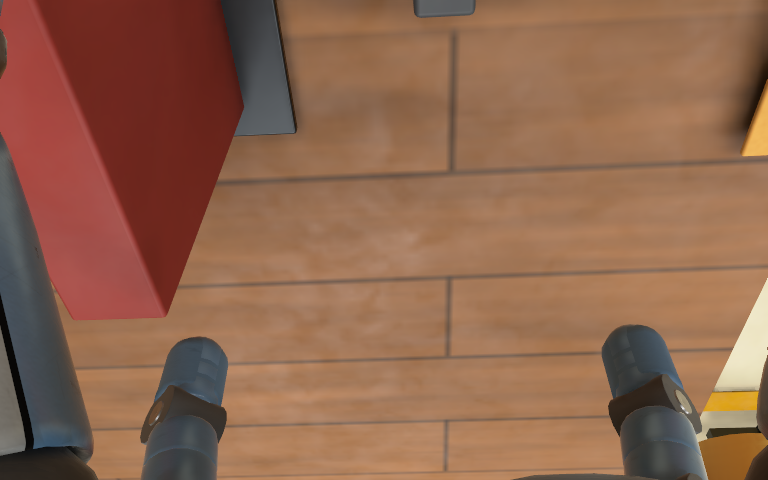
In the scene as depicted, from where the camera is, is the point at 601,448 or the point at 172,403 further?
the point at 601,448

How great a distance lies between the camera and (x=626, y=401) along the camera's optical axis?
193 mm

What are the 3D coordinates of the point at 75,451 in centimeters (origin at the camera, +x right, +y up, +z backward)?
(-3.2, -2.2, -6.4)

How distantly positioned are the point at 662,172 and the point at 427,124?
0.552 feet

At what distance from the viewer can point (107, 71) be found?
208 mm

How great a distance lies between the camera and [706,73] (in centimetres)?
37.7

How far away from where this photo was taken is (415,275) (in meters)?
0.490

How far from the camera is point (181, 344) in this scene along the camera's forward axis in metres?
0.217

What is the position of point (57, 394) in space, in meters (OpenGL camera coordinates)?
(-0.031, -0.015, -0.059)

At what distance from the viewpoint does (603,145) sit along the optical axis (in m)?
0.411

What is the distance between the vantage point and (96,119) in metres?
0.199

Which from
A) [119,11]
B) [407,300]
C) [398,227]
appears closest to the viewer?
[119,11]

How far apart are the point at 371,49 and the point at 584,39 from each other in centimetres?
12.6

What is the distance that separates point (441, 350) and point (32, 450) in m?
0.507

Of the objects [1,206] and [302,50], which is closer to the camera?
[1,206]

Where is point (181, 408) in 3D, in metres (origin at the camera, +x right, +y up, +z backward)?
(-0.063, -0.053, -0.192)

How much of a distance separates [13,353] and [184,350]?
6.37 inches

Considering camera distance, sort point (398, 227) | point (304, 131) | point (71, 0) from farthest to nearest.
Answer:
point (398, 227) > point (304, 131) > point (71, 0)

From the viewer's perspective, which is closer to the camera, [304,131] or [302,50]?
[302,50]

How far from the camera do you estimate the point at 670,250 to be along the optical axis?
0.471 m

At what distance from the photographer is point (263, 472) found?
0.689 meters

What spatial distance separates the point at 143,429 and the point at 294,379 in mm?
387

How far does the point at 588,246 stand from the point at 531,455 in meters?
0.299
